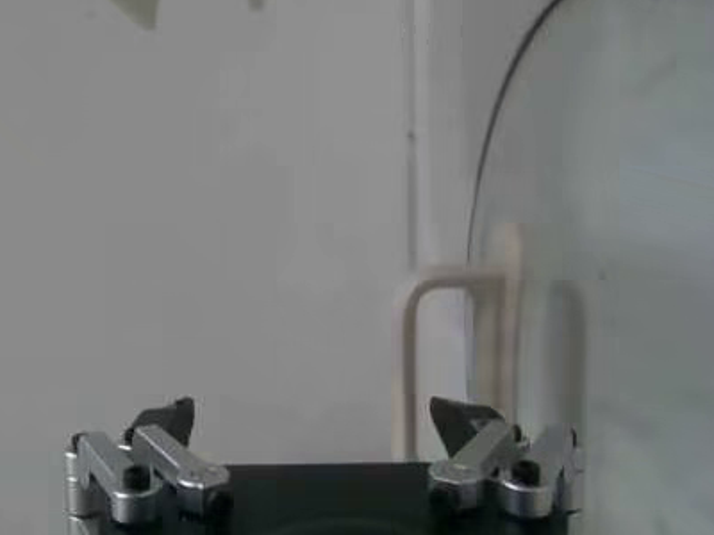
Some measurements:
How much depth separates the point at (263, 491) from the point at (257, 411) (centimeters)? Reply in plain English.
From the viewpoint, the point at (257, 411) is farther than the point at (263, 491) by approximately 45 centimeters.
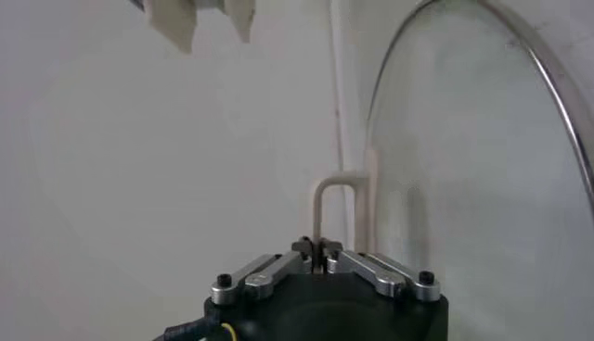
How much depth separates the point at (533, 56) from the point at (387, 129) (centimeters)? Reply in plain English.
From the viewpoint, the point at (387, 129) is farther than the point at (533, 56) by approximately 17 centimeters.
